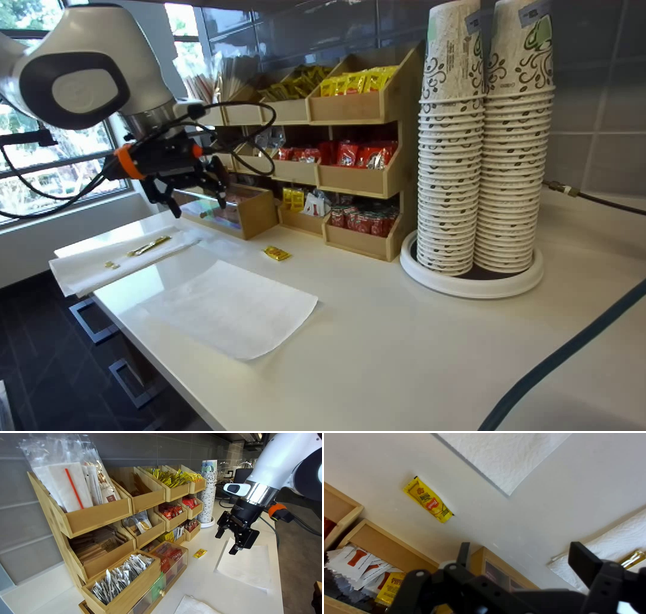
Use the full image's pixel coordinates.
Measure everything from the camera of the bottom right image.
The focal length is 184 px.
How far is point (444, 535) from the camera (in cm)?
32.1
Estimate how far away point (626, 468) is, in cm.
23.7
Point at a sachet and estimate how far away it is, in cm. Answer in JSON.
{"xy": [428, 499], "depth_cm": 27.3}
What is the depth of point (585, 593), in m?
0.389
